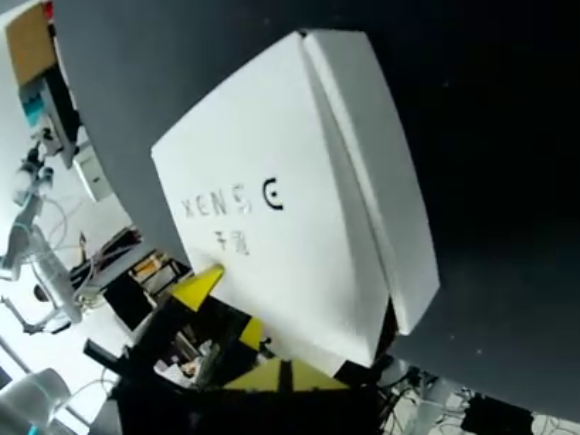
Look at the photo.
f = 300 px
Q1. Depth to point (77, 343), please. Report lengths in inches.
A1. The camera is 93.2 in from point (77, 343).

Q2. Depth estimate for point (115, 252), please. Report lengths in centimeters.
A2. It's 172.0 cm away.

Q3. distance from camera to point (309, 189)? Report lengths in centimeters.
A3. About 11.7 cm.

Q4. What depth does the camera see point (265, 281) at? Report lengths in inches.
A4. About 6.7 in from the camera.

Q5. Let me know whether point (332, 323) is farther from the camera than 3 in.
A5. Yep.

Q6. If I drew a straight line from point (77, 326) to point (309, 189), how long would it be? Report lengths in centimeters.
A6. It's about 339.9 cm.

